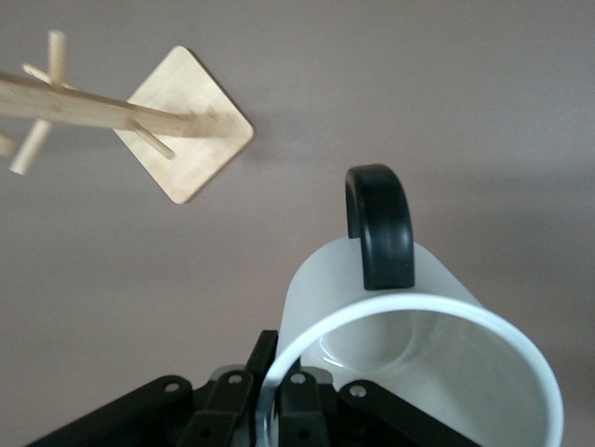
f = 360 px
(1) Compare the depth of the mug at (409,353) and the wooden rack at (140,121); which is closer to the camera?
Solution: the mug
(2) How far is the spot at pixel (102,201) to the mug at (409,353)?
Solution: 21.0 in
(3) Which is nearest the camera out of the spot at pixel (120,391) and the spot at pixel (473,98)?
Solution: the spot at pixel (473,98)
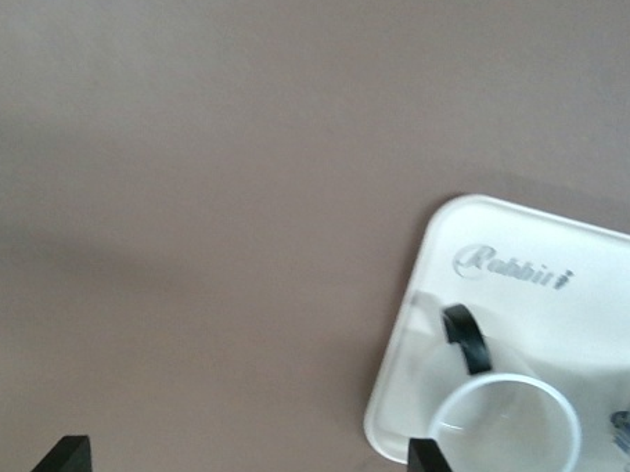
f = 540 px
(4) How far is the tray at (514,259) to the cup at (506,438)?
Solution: 5.3 in
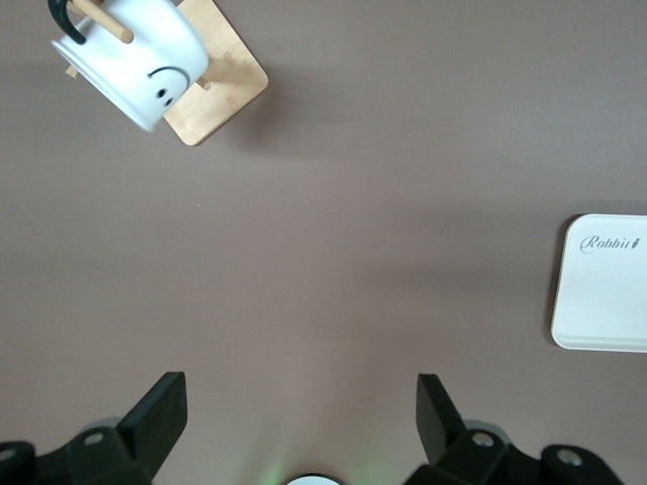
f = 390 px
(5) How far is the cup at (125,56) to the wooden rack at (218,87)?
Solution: 11.4 in
